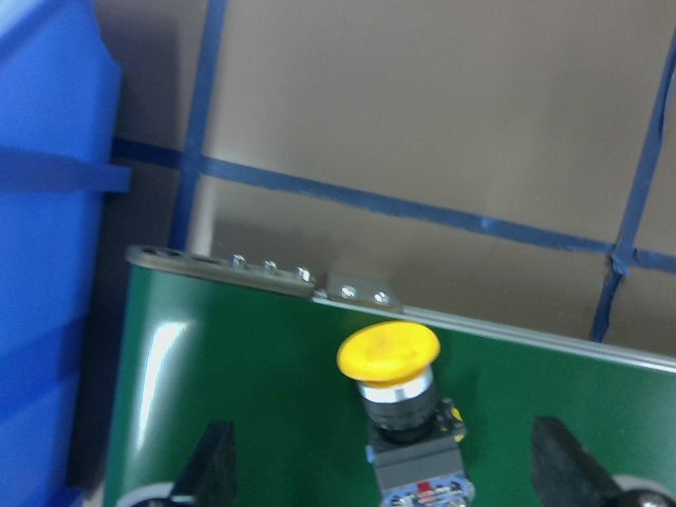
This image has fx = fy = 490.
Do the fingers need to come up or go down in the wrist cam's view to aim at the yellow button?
up

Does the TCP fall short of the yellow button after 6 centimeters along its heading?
No.

